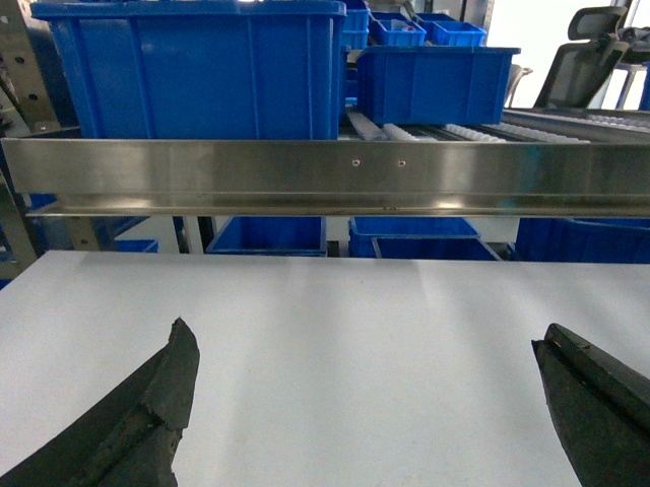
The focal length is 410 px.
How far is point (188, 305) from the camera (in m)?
0.518
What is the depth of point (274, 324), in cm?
49.2
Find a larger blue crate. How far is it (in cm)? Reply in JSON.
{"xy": [194, 66], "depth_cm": 47.7}
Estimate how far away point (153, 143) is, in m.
0.500
